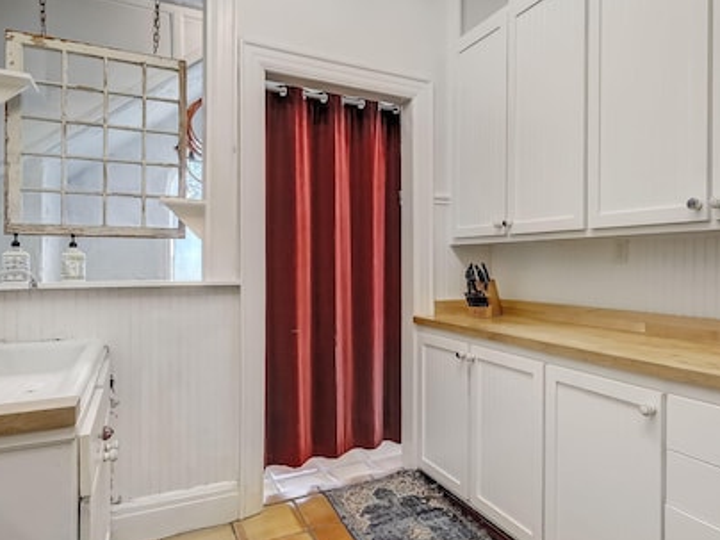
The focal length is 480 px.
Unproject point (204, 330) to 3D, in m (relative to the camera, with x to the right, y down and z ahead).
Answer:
(-0.65, 0.26, 2.11)

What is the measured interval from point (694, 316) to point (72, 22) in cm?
306

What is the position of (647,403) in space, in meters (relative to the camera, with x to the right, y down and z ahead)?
(0.78, 0.36, 1.23)

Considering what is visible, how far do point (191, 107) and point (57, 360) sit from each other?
1369mm

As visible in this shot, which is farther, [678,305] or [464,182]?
[464,182]

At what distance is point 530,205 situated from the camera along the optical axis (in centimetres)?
205

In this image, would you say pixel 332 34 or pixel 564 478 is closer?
pixel 564 478

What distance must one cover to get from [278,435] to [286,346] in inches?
18.3

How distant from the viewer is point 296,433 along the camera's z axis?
101 inches

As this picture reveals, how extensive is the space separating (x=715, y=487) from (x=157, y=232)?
6.98 ft

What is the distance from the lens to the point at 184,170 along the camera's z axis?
2.17 meters

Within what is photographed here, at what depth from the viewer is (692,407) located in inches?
44.3

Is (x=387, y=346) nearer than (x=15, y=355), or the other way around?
(x=15, y=355)

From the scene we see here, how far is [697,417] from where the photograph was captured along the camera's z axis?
1.11 metres

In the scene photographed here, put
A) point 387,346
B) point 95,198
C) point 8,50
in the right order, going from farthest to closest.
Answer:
point 387,346, point 95,198, point 8,50

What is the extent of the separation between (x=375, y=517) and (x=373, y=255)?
133 cm

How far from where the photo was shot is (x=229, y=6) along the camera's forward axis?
6.97 feet

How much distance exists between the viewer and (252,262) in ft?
6.98

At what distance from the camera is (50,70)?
2.22 metres

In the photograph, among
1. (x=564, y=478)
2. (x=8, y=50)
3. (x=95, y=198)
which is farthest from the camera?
(x=95, y=198)

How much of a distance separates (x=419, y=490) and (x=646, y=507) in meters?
1.23

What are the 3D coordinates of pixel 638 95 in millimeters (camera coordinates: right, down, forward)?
(948, -590, 1567)

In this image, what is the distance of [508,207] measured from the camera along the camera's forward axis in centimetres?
216
